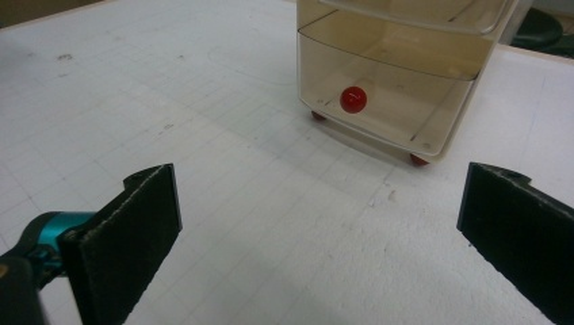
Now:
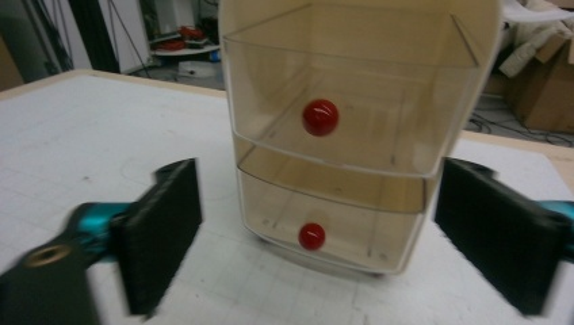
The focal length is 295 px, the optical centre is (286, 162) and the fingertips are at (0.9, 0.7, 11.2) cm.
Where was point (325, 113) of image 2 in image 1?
out of view
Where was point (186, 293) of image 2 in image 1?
[240, 143]
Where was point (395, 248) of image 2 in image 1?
[440, 138]
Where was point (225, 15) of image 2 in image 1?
out of view
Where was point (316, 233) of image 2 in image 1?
[357, 96]
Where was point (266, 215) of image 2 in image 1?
[321, 97]
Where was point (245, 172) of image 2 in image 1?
[304, 35]
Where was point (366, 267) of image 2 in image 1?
[404, 147]
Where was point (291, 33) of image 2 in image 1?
out of view
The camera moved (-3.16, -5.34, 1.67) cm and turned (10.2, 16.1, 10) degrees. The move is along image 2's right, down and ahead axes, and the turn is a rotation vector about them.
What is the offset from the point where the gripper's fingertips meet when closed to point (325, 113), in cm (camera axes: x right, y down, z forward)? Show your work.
In image 1: out of view, so can't triangulate
Depth: about 13.9 cm
Right of the camera = (x - centre x) * depth / focal length = (325 - 286) * 13.9 / 295 = 1.8 cm
Down from the camera = (y - centre y) * depth / focal length = (113 - 162) * 13.9 / 295 = -2.3 cm
Offset = (right, down, depth) - fingertips = (1.8, -2.3, 13.9) - (0.9, 0.7, 11.2) = (0.9, -3.0, 2.7) cm
Would the fingertips close on that exact spot? no
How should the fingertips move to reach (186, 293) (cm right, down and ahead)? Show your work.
In image 1: (240, 143)
Lens distortion: small
Corrected for the turn = (240, 143) rotated by (-10.2, -16.1, -10) degrees = (150, 213)
Parallax in y = 213 - 293 = -80 px
Pixels from centre = 213 - 162 = 51 px
Depth = (focal length * move down - pixels from centre * move ahead) / parallax = (295 * (-5.34) - 51 * 1.67) / (-80) = (-1575.3 - 85.17) / (-80) = -1660.47 / (-80) = 20.8 cm
Right of the camera: about -7.2 cm
Down from the camera: about 9.4 cm
Offset = (right, down, depth) - fingertips = (-7.2, 9.4, 20.8) - (0.9, 0.7, 11.2) = (-8.1, 8.7, 9.6) cm
Would the fingertips close on that exact spot? no
